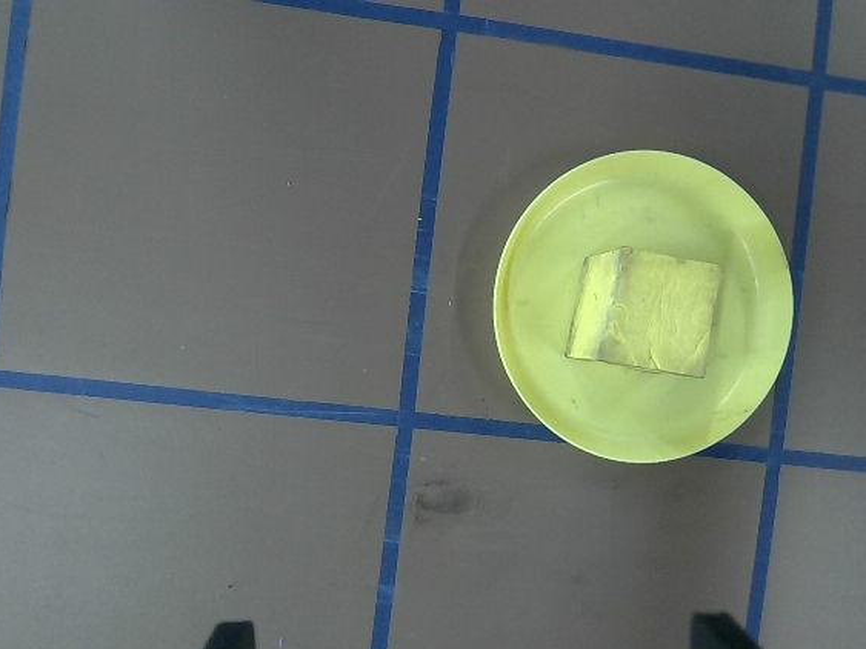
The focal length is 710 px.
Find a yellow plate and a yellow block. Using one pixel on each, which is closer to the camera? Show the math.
Yellow plate: at (563, 402), depth ≈ 43.3 cm
Yellow block: at (645, 314), depth ≈ 37.6 cm
Depths: 37.6 < 43.3
Answer: yellow block
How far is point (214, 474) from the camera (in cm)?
41.7
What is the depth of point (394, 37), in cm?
41.8
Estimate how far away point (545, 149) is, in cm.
42.9
